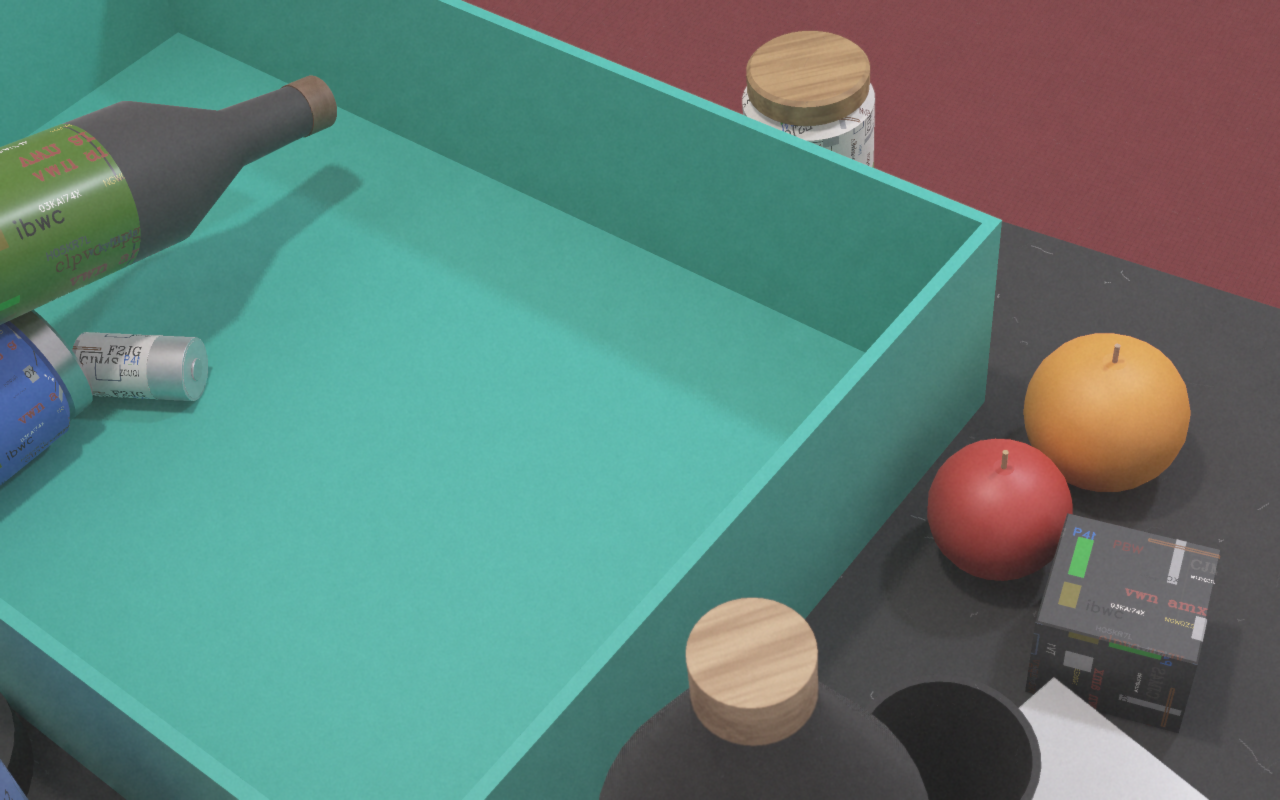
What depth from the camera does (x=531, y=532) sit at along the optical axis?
0.814 m

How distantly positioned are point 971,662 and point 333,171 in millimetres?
485

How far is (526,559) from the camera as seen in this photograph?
804 millimetres

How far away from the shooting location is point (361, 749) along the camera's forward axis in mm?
742

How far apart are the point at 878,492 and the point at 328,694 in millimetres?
263

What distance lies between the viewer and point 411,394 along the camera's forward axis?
882mm

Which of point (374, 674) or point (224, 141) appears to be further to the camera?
point (224, 141)

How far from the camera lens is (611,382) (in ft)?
2.873

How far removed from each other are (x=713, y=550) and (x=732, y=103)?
1952 mm

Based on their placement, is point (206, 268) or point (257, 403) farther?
point (206, 268)

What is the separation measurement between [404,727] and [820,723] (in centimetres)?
37.6

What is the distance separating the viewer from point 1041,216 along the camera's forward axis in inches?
91.40

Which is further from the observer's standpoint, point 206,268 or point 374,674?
point 206,268

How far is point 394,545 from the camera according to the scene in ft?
2.677

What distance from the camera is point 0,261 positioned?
2.559 ft

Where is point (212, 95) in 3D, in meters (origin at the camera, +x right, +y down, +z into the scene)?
(-0.266, -0.190, 1.069)

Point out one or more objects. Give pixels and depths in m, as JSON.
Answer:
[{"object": "bottle", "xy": [130, 184], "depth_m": 0.827}]

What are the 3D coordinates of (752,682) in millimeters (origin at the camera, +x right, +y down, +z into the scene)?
(25, 64, 386)
